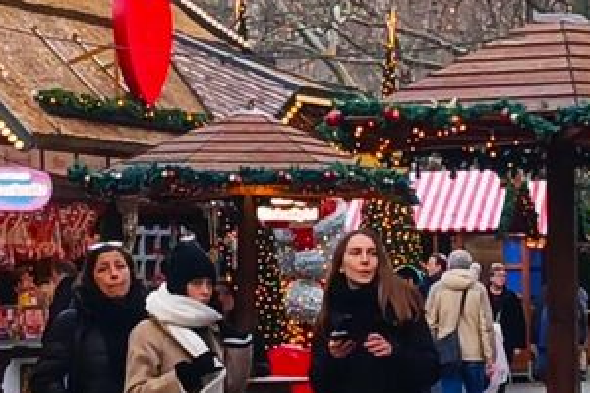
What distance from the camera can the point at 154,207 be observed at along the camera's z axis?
1139 inches

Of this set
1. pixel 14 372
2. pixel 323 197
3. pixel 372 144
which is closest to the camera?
pixel 372 144

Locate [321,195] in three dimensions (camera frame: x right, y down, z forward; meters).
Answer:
(0.20, -0.01, 19.26)

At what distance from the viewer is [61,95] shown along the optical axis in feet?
82.1

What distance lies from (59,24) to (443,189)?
1077 cm

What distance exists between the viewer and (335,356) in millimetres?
11639

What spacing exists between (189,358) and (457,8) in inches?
1257

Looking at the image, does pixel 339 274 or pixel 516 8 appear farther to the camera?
pixel 516 8

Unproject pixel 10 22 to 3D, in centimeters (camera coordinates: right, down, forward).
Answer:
(-289, -177, 2631)

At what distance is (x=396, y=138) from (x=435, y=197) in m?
24.0

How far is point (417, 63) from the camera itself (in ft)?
132

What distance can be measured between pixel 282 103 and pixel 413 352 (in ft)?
64.4

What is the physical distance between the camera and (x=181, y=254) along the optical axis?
11.4 metres

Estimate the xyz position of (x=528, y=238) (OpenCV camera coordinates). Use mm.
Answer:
(3502, 635, 38963)

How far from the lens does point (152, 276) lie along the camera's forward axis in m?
29.0

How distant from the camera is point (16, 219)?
25.9 metres

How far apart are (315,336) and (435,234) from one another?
87.5 ft

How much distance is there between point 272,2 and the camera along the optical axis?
152 ft

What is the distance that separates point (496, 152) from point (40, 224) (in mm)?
12863

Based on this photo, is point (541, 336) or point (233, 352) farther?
point (541, 336)

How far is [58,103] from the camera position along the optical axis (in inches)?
981

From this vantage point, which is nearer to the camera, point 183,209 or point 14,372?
point 14,372

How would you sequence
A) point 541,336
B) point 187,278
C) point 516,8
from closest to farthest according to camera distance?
point 187,278 → point 541,336 → point 516,8
